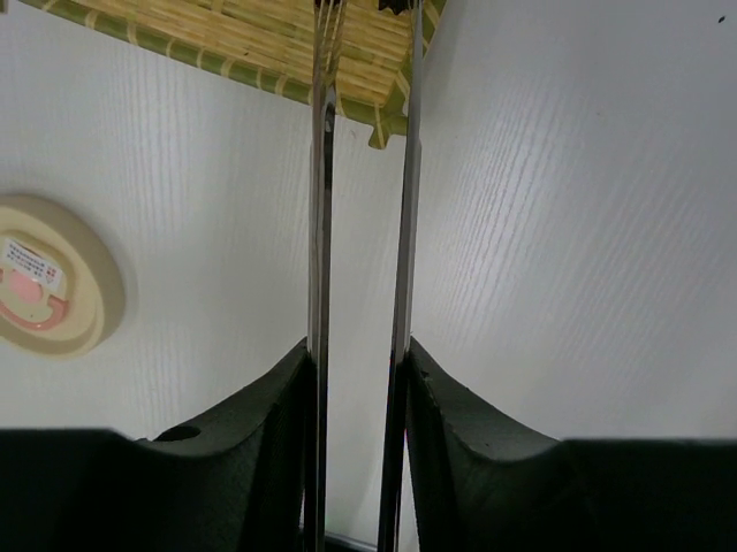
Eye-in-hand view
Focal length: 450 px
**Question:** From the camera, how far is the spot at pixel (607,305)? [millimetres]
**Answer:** around 257 millimetres

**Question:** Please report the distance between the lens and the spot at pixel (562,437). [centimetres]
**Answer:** around 30.2 centimetres

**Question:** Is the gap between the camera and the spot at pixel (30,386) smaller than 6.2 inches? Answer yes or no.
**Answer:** no

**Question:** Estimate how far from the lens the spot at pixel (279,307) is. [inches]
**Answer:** around 11.5 inches

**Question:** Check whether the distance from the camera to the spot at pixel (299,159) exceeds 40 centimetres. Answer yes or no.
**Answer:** no

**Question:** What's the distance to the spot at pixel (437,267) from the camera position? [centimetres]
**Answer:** around 26.3 centimetres

